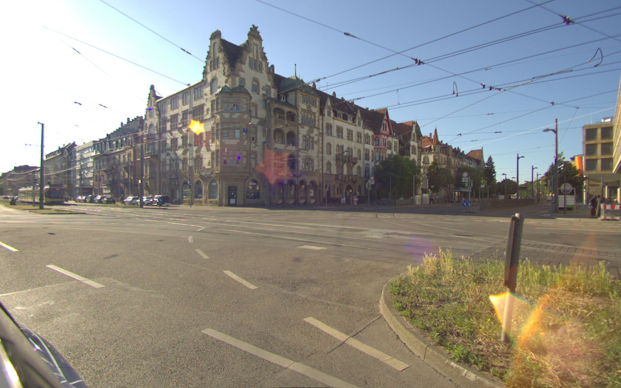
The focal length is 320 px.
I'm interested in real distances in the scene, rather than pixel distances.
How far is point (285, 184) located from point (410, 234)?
35.8m

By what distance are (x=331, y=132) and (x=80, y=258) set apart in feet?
180

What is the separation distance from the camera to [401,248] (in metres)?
9.40

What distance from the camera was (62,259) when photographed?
26.0 feet

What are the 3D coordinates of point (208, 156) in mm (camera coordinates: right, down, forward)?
(-14217, -5183, 47356)

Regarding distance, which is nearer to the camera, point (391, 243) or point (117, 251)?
point (117, 251)

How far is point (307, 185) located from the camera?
52.2 metres

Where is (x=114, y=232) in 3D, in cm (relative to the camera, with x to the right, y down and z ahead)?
(-820, 164, 1383)

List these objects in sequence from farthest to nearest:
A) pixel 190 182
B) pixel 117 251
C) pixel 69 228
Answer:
1. pixel 190 182
2. pixel 69 228
3. pixel 117 251

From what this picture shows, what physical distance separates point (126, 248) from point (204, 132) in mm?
40977

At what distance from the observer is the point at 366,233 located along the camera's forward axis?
45.6ft

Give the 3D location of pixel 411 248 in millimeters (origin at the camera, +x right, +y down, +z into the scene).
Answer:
(3123, 1595, 9521)

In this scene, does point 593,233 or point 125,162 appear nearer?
point 593,233

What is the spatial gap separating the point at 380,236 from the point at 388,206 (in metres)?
33.3

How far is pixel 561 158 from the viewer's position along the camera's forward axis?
1310 inches

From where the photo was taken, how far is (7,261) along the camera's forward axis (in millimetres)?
7659

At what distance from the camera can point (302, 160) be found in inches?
2024

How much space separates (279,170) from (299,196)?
7.81 m

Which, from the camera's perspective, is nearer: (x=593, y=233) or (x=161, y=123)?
(x=593, y=233)

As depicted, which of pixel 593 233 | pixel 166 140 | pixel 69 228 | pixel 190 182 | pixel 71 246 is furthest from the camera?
pixel 166 140

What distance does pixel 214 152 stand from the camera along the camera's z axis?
1820 inches

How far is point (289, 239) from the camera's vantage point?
11461 millimetres

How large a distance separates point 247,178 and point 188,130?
49.0 feet
